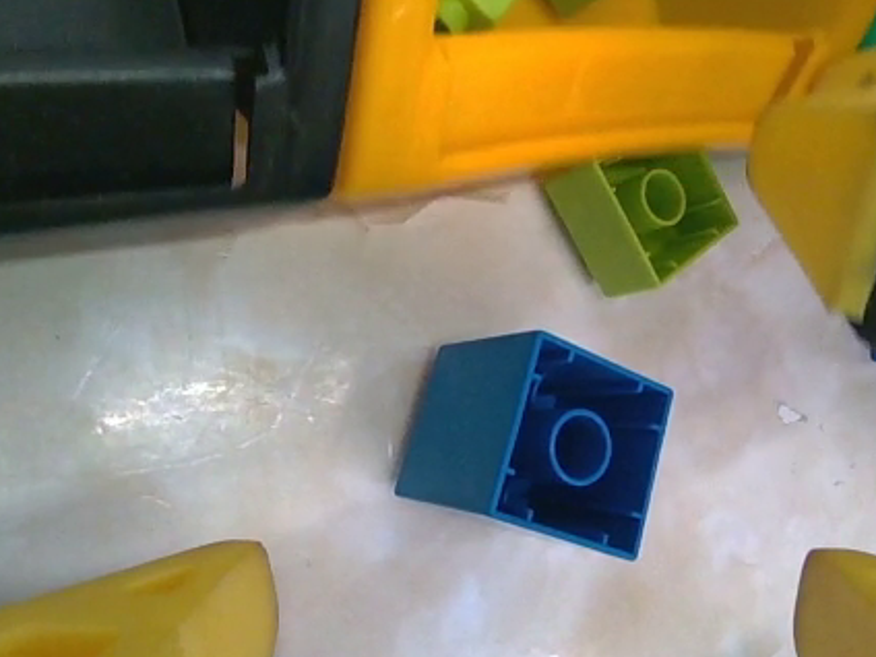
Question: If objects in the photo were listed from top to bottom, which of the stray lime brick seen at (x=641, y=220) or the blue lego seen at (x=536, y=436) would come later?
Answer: the blue lego

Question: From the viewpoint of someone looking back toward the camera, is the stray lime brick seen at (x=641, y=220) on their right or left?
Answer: left

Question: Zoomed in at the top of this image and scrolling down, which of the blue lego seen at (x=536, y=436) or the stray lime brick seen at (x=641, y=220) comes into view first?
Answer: the stray lime brick

